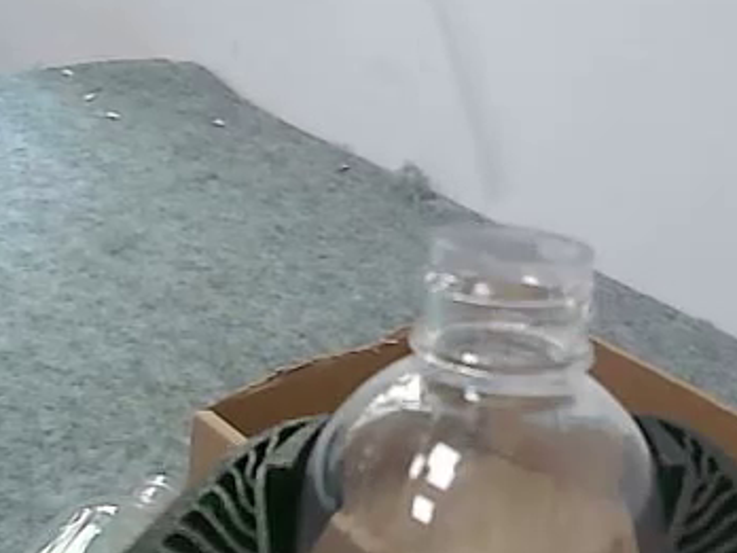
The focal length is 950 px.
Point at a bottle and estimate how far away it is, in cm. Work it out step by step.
Position in the image: (479, 511)
Edge pixels: (306, 478), (660, 515)
Size in the image = sqrt((660 - 306)**2 + (515 - 478)**2) = 356 px
Physical size ~ 4.2 cm
Distance from the camera = focal length * physical size / size in the image = 950 * 4.2 / 356 = 11.2 cm
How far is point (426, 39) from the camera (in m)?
0.609
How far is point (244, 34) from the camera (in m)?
0.711
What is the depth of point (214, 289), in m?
0.461
